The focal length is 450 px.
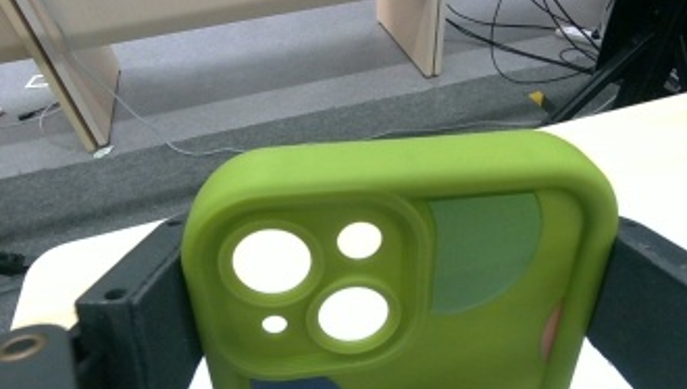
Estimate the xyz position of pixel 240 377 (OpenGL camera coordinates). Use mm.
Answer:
(-17, -30, -74)

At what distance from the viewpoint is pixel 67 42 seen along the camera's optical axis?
4.205 feet

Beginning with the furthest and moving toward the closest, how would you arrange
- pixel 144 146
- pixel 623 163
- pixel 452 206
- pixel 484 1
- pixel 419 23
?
pixel 484 1
pixel 419 23
pixel 144 146
pixel 623 163
pixel 452 206

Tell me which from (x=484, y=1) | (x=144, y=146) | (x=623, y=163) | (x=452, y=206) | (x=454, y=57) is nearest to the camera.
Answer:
(x=452, y=206)

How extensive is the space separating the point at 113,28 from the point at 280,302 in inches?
57.39

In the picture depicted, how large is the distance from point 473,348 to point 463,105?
156.5 centimetres

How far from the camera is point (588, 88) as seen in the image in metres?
1.287

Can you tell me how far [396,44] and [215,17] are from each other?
2.707ft

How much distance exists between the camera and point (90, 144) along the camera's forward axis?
148.5cm

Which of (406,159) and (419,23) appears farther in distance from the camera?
(419,23)

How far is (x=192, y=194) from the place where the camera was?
1328 millimetres

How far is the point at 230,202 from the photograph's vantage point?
6.3cm

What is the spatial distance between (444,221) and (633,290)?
0.034m

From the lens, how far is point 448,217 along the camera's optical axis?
0.066 m

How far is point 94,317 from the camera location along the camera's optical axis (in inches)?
2.45

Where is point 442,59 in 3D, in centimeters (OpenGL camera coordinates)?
(37.0, 50.3, -167.0)

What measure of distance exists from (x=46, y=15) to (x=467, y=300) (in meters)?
1.487

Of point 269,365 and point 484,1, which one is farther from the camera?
point 484,1

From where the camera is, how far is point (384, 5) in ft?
6.346

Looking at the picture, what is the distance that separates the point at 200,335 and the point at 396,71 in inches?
69.23

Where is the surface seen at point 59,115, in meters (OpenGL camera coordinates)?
(-1.034, 0.288, -1.663)

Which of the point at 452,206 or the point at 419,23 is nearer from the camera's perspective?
the point at 452,206

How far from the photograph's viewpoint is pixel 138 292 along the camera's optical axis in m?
0.063
